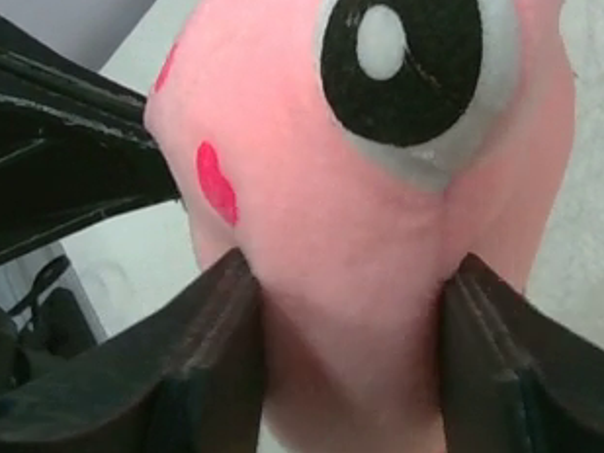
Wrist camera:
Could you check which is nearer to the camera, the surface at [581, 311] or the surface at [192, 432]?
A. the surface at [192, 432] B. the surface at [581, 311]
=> A
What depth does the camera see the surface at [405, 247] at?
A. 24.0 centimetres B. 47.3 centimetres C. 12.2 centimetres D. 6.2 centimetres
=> C
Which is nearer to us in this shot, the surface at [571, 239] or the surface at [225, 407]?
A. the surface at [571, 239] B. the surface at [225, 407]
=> B
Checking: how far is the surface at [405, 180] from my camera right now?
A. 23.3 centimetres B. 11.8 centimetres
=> B
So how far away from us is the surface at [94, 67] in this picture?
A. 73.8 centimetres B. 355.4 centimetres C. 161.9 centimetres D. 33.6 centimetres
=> A
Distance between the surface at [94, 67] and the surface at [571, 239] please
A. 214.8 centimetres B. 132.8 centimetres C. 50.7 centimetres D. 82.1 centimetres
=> C
